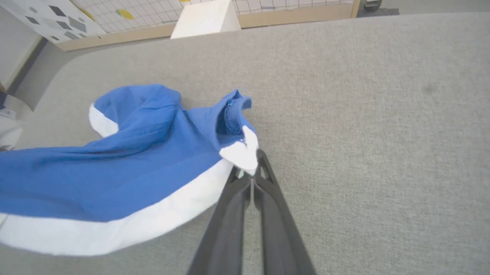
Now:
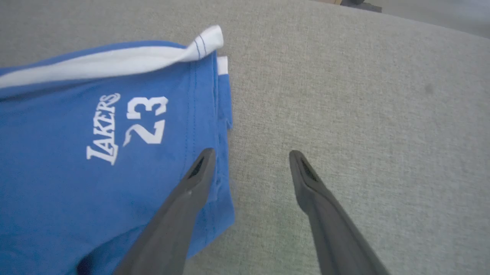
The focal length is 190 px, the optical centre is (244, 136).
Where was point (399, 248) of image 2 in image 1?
[386, 152]
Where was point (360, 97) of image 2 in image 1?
[350, 71]
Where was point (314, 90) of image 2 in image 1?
[319, 72]
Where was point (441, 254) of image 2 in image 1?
[420, 154]
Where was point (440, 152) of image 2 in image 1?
[413, 93]
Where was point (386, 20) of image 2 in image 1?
[369, 21]
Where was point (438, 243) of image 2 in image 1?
[417, 148]
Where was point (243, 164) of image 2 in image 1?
[279, 118]
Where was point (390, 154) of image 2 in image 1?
[374, 99]
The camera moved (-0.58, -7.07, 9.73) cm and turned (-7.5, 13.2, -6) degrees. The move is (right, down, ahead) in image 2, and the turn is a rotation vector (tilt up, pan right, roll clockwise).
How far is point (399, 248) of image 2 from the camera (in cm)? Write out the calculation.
Match in image 1: (386, 152)
Lens distortion: too large to triangulate
Depth by eye ≈ 11.8 cm
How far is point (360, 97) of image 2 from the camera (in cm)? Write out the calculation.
Match in image 1: (350, 71)
Lens distortion: small
Without the rotation = (350, 71) rotated by (7.5, -13.2, 6) degrees = (309, 59)
Shift in x = 309 - 360 = -51 px
Pixels from centre = 309 - 244 = 65 px
Depth = (focal length × move right - pixels from centre × move ahead) / shift = (190 × (-0.58) - 65 × 9.73) / (-51) = (-110.2 - 632.45) / (-51) = -742.65 / (-51) = 14.6 cm
